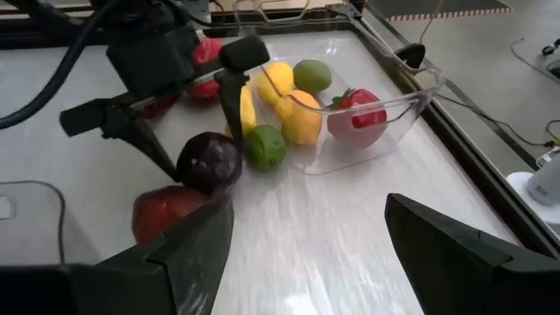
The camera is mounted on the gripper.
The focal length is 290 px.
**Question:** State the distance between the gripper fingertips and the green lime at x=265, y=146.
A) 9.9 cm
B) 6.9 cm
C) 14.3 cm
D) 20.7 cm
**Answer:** D) 20.7 cm

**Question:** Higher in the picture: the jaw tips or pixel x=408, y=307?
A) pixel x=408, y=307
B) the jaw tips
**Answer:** B) the jaw tips

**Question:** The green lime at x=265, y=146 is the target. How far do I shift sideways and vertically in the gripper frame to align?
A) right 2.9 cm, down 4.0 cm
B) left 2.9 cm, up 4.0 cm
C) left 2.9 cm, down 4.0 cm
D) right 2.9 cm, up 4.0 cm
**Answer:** C) left 2.9 cm, down 4.0 cm

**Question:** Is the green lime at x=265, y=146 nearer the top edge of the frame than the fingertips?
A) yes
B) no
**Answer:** A) yes

